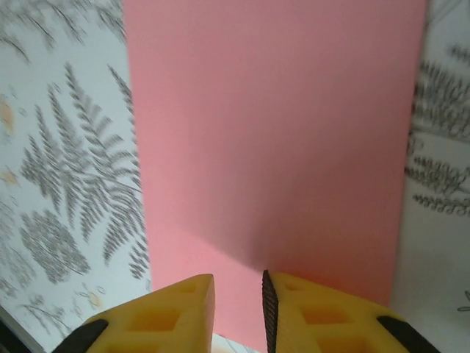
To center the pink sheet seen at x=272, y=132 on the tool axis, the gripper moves 0.010 m right and 0.046 m up.
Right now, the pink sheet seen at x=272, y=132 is 0.050 m from the gripper tips.
